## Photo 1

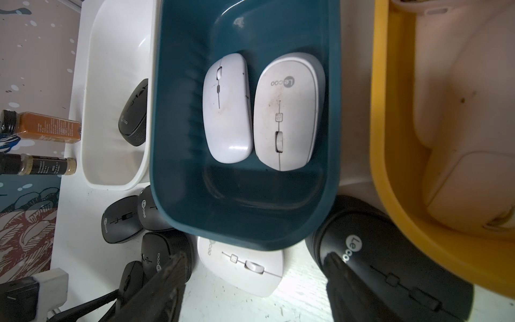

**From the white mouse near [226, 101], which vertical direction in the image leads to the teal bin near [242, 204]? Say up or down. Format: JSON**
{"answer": "down"}

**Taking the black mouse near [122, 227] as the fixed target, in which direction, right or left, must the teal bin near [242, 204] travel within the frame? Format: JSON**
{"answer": "left"}

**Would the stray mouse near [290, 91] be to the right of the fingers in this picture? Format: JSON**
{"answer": true}

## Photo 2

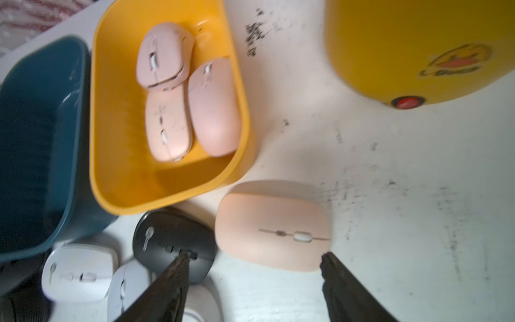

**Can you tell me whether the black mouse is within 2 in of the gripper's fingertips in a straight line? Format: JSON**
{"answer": false}

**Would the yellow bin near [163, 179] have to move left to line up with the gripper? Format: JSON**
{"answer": false}

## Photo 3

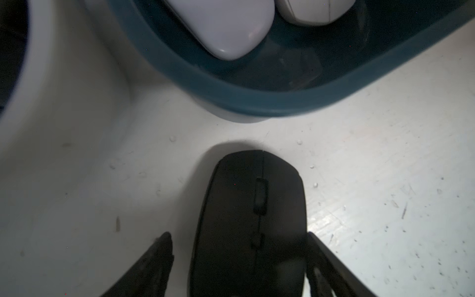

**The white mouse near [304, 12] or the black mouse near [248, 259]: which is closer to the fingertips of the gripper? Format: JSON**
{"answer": "black mouse"}

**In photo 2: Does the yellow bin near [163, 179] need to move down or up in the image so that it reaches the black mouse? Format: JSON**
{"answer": "down"}

